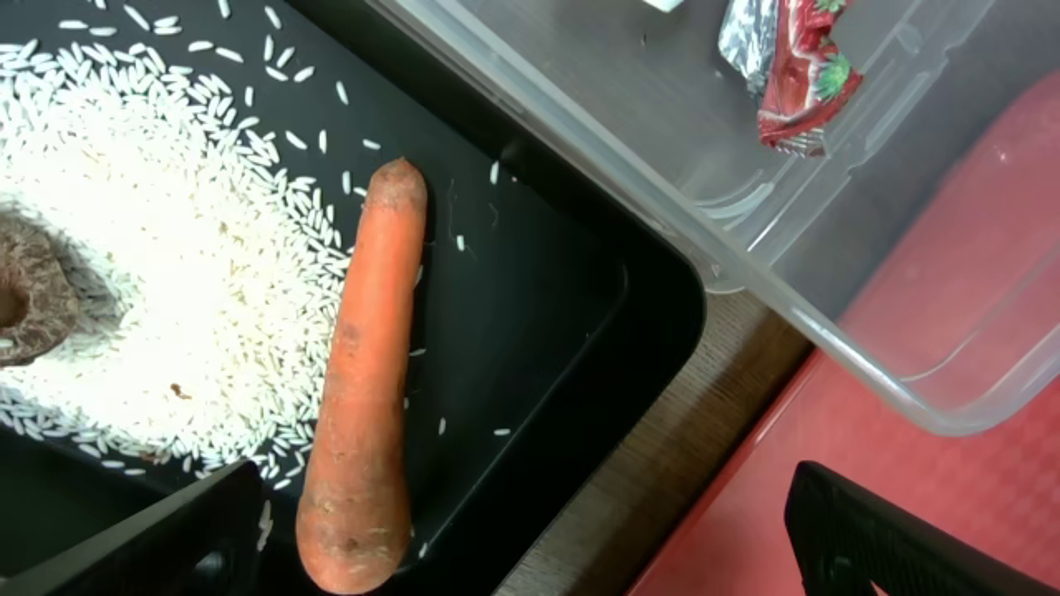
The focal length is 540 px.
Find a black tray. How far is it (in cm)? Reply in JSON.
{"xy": [560, 313], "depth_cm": 20.1}
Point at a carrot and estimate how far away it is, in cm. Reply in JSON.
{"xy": [355, 520], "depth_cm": 17.1}
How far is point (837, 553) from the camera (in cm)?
8.1
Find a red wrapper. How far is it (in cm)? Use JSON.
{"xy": [815, 81], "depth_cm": 16.3}
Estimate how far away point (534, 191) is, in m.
0.183
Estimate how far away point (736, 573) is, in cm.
26.5
